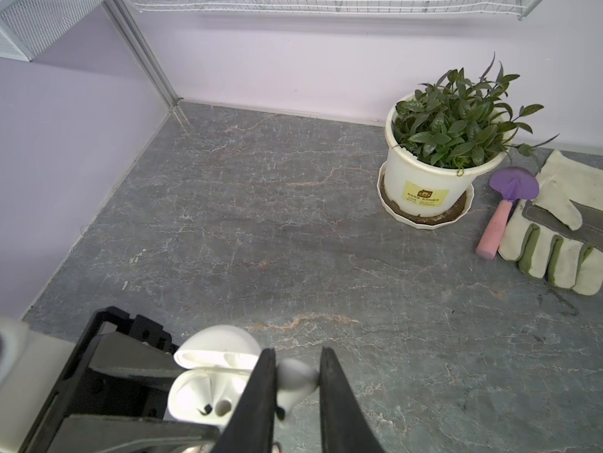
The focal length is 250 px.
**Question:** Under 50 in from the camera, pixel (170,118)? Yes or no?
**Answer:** yes

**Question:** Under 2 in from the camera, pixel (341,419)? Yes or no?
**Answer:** no

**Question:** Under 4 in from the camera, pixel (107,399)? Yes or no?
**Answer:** no

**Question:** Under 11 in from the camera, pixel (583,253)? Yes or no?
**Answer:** no

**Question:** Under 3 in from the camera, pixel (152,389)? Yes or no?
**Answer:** no

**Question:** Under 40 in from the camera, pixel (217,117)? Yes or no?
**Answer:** yes

